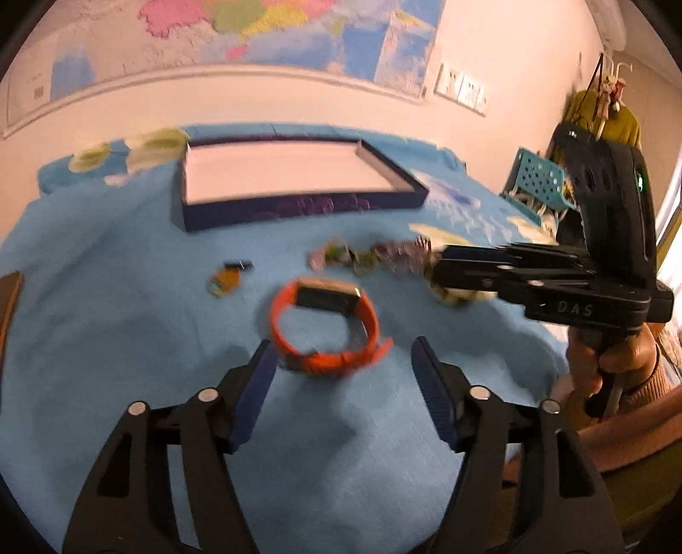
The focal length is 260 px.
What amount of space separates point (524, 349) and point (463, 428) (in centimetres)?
18.3

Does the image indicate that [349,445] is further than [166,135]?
No

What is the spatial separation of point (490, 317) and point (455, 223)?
173mm

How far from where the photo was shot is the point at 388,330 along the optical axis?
0.178 metres

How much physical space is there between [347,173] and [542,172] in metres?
0.891

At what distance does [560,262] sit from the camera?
0.145m

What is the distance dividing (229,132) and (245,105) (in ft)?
0.192

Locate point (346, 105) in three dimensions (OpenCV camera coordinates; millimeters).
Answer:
(6, -341, 451)

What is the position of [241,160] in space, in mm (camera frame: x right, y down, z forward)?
(-147, -166, 334)

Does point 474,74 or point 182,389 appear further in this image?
point 474,74

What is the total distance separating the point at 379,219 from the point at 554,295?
0.730 ft

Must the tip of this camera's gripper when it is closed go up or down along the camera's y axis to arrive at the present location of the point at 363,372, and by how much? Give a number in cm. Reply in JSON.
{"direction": "down", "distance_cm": 2.4}

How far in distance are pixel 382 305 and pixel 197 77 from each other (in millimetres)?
445

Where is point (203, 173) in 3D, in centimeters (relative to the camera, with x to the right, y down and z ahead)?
(-18.2, -13.3, 29.1)

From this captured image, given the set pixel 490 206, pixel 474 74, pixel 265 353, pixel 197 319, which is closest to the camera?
pixel 265 353

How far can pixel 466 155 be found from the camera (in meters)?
0.701

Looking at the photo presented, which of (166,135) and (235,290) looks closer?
(235,290)

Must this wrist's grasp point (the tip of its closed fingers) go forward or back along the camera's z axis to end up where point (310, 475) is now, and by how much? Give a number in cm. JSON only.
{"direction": "back", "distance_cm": 3.3}

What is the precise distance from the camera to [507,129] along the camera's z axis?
697 millimetres

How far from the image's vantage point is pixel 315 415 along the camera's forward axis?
0.124 meters

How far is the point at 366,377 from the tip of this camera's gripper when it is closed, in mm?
34

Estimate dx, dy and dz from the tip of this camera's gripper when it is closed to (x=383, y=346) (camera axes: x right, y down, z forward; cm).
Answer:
(2.6, 1.0, 3.1)

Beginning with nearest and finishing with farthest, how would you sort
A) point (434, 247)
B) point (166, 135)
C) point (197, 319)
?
1. point (197, 319)
2. point (434, 247)
3. point (166, 135)

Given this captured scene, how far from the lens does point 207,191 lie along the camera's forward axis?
259 millimetres

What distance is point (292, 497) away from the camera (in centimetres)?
8.7

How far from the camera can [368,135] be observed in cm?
50.4

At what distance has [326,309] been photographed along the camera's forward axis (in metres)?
0.178
